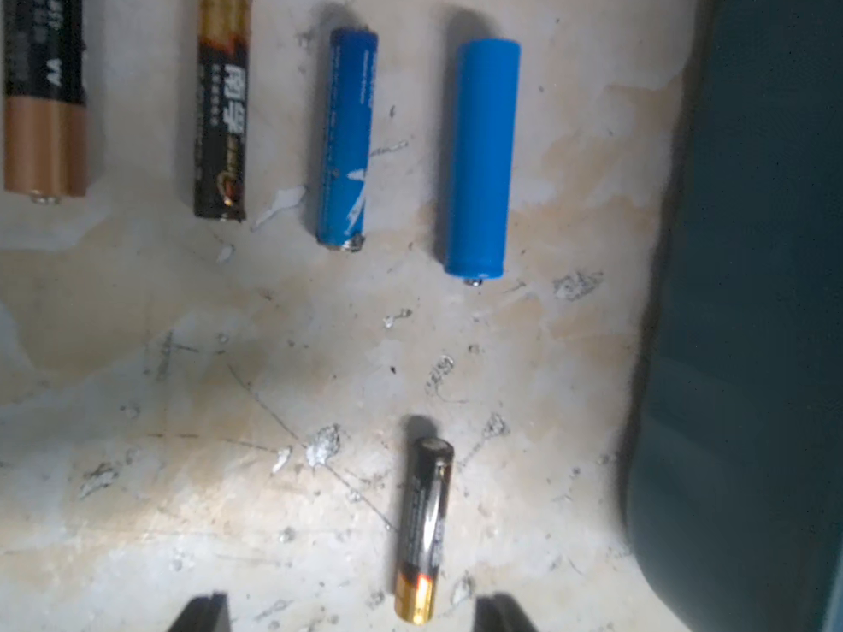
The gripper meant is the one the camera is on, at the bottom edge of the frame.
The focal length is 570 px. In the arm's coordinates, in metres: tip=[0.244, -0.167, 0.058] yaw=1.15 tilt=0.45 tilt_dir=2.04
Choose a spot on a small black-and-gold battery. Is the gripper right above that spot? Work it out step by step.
Small black-and-gold battery: pixel (422, 524)
Going straight down, the gripper lands at: (311, 494)
Offset right in the picture ≈ 0.025 m
Offset up in the picture ≈ -0.007 m
Picture right, in the arm's axes = (cos(yaw), sin(yaw)) = (cos(1.15), sin(1.15)) = (0.408, 0.913)
Picture up, in the arm's axes = (-sin(yaw), cos(yaw)) = (-0.913, 0.408)
Move = offset right · picture right + offset up · picture up = 0.025 · (0.408, 0.913) + (-0.007) · (-0.913, 0.408) = (0.017, 0.020) m
New position = tip + move = (0.244, -0.167) + (0.017, 0.020) = (0.261, -0.147) m
Distance to move = √(0.017² + 0.020²) = 0.026 m
Lined up (within 0.02 m)? 0.026 ≥ 0.02, so no
